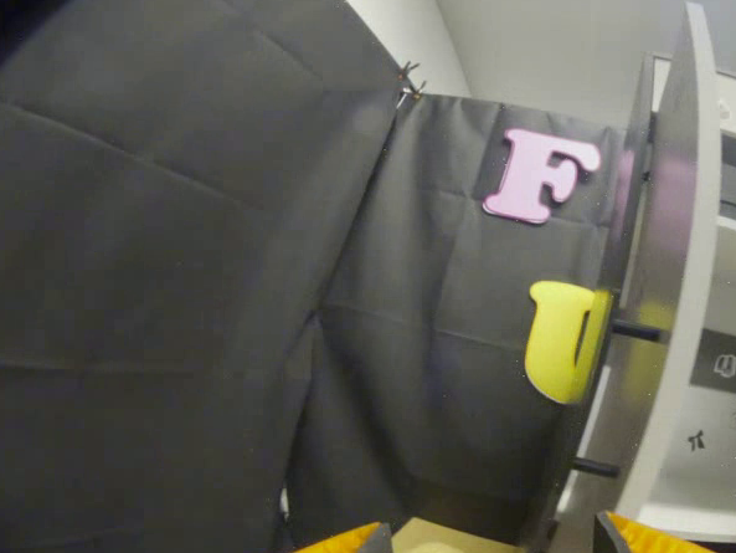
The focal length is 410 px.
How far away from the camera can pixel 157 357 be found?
2.123ft

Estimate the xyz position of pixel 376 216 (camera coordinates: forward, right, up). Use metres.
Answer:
(1.070, 0.018, 0.183)

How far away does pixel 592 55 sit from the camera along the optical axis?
5.855 ft

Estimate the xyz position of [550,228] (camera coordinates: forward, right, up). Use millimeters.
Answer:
(944, 462, 154)

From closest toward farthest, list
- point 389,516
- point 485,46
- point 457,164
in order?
point 389,516
point 457,164
point 485,46

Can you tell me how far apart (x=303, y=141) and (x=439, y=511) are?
1.080 metres

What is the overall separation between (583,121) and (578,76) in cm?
153.6

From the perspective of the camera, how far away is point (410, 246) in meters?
1.020

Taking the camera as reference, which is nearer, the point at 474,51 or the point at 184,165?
the point at 184,165

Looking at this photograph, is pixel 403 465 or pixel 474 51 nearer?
pixel 403 465

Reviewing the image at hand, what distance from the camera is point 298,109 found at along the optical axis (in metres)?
0.881

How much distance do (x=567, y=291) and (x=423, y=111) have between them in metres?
0.783

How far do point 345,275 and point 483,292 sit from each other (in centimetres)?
35.4

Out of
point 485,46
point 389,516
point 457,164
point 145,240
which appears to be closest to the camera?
point 145,240

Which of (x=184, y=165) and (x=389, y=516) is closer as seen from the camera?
(x=184, y=165)

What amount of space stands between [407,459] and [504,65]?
2651 mm

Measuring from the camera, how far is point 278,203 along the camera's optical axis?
87.8 cm

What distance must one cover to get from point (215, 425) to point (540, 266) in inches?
34.09

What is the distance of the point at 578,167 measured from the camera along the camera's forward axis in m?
0.972

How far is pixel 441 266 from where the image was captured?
98.5 cm

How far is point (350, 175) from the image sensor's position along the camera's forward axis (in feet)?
3.521

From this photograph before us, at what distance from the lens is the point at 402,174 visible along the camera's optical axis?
3.614 ft

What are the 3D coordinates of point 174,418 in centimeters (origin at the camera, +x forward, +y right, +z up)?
(66.5, -39.6, -28.2)
